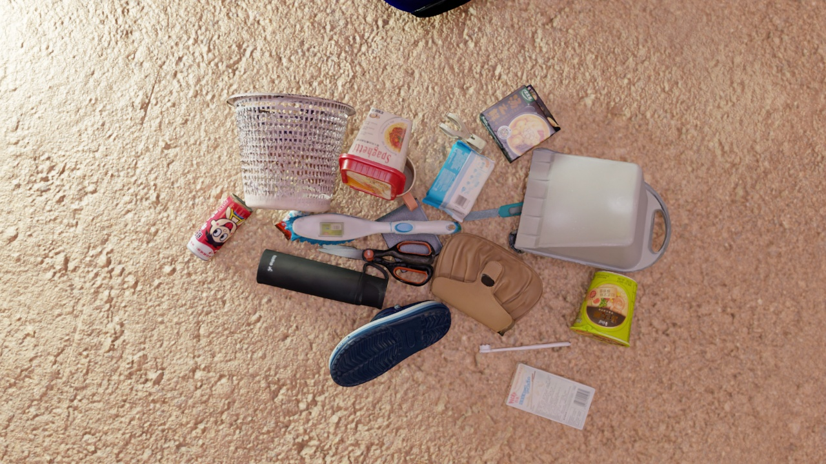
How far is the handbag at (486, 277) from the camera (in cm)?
111.6
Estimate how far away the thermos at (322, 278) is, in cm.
113.8
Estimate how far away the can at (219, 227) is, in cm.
113.9
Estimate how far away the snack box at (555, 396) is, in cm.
114.5
